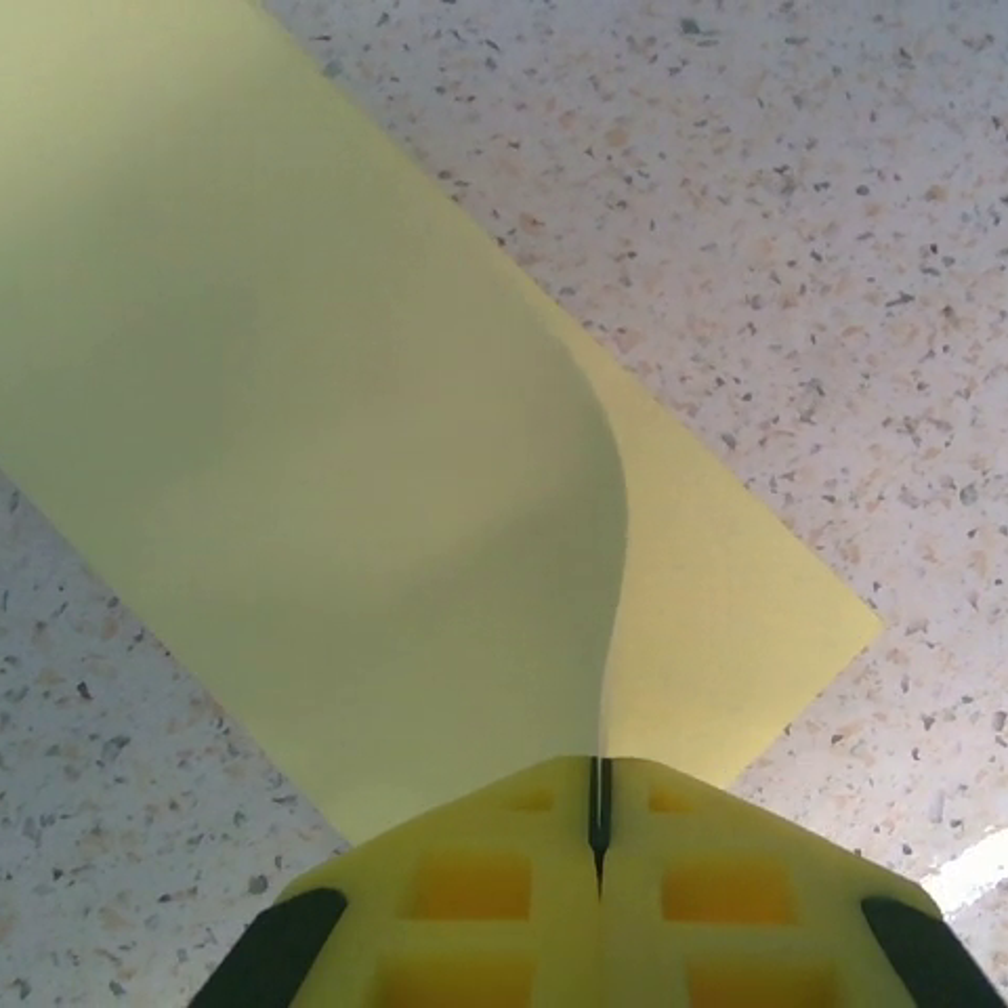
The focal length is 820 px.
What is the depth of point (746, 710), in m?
0.146
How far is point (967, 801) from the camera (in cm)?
14.3
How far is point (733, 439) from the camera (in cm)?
15.2
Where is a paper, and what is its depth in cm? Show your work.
Location: (305, 418)
Endpoints: (120, 595), (481, 234)
Span in pixels = √((481 - 120)² + (595 - 234)²) = 511 px
Real span ≈ 9.7 cm
Distance = focal length × real span / span in pixels = 820 × 9.7 / 511 = 15.6 cm
